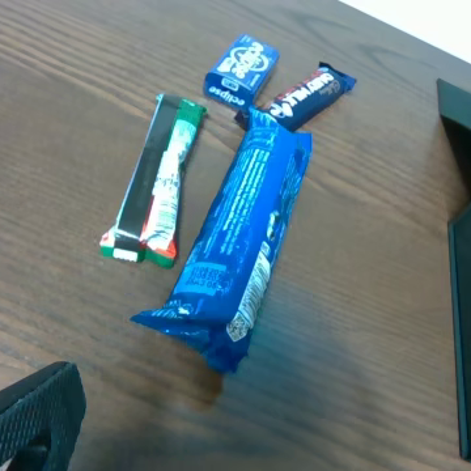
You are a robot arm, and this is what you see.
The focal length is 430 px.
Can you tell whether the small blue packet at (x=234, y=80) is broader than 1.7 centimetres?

yep

